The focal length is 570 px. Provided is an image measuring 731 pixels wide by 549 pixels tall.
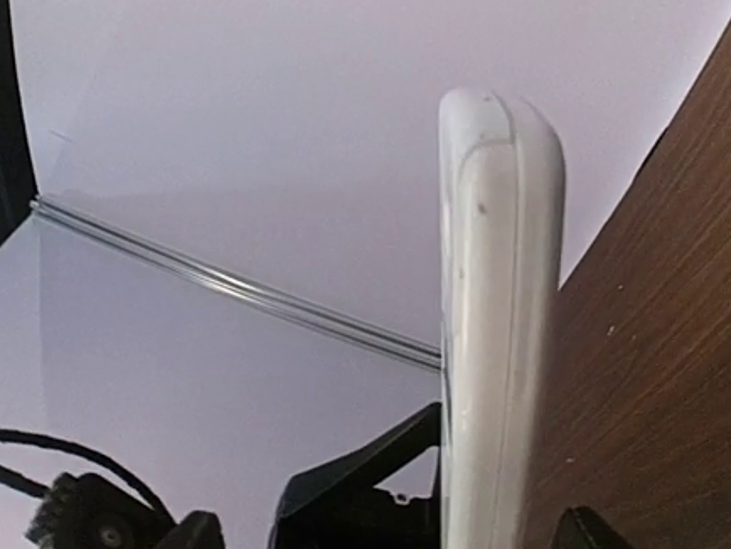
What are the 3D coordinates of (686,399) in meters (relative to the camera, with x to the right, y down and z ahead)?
(0.238, 0.097, 0.374)

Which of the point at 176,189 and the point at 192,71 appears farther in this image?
the point at 176,189

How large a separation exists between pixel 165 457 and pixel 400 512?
682 mm

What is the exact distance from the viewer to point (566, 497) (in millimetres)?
508

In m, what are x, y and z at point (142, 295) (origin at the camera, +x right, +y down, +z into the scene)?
(-0.388, 0.040, 0.945)

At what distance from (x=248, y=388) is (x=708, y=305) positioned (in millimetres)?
686

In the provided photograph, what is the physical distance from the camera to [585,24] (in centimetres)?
53.7

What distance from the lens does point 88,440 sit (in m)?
0.755

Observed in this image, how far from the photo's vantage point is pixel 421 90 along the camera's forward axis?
653 mm

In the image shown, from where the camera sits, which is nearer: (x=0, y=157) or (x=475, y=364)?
(x=475, y=364)

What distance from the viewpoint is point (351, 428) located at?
878mm

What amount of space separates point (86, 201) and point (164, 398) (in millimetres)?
400

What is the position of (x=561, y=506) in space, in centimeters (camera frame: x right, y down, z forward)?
(19.1, 23.0, 51.1)

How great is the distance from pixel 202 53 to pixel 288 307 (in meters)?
0.461

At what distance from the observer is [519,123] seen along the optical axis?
77 millimetres

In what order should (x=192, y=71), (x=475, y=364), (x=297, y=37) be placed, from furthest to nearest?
(x=192, y=71)
(x=297, y=37)
(x=475, y=364)

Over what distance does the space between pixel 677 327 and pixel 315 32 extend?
0.506 meters

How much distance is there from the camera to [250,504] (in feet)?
2.499

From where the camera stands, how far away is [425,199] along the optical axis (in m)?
0.763

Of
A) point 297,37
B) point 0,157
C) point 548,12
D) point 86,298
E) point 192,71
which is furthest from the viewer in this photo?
point 0,157

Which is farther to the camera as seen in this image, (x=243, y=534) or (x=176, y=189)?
(x=176, y=189)

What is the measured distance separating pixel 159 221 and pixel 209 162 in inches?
7.53

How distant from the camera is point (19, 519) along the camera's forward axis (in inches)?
25.50
